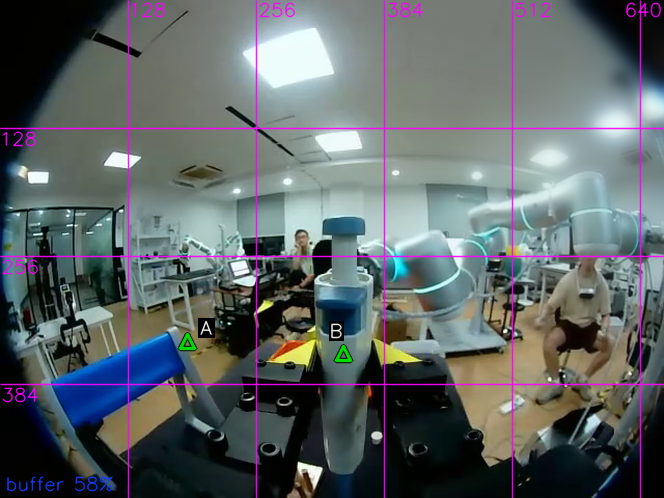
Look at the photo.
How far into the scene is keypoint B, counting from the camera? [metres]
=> Keypoint B sits about 0.10 m away.
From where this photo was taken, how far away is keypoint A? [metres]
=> About 2.14 m from the camera.
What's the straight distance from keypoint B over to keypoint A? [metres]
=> Roughly 3.00 m.
